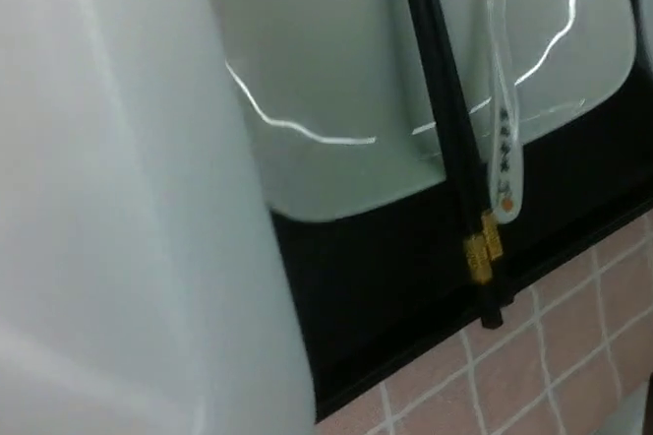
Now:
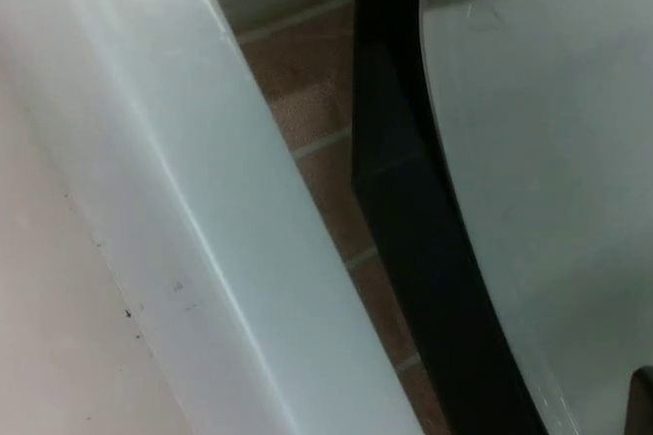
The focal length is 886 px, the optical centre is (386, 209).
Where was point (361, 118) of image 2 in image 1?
out of view
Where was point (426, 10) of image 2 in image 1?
out of view
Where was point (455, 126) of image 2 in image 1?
out of view
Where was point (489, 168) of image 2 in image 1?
out of view
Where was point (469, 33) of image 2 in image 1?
out of view
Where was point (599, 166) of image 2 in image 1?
out of view
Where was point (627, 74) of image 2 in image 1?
out of view
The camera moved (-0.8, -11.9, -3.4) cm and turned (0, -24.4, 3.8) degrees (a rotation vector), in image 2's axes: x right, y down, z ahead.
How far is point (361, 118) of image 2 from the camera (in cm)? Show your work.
In image 1: out of view, so can't triangulate
Depth by eye ≈ 27.9 cm
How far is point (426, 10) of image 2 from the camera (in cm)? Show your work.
In image 1: out of view, so can't triangulate
Depth by eye ≈ 27.8 cm
